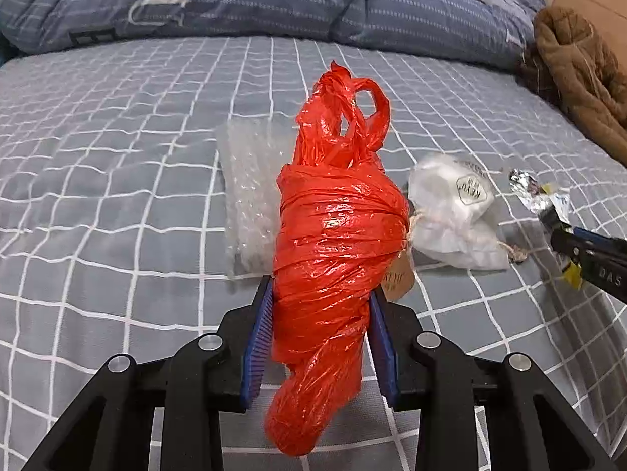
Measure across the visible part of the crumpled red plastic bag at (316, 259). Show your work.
Physical size ≈ 4.3 cm
Edges: (274, 257), (391, 263)
Size in the image = √((391 - 274)² + (263 - 257)²) = 117 px
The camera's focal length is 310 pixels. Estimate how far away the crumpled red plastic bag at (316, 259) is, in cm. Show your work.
Depth = focal length × physical size / size in the image = 310 × 4.3 / 117 = 11.4 cm
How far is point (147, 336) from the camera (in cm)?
15.2
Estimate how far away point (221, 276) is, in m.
0.191
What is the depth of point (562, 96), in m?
0.609
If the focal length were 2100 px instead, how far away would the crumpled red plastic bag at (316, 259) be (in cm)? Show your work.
Depth = focal length × physical size / size in the image = 2100 × 4.3 / 117 = 77.2 cm
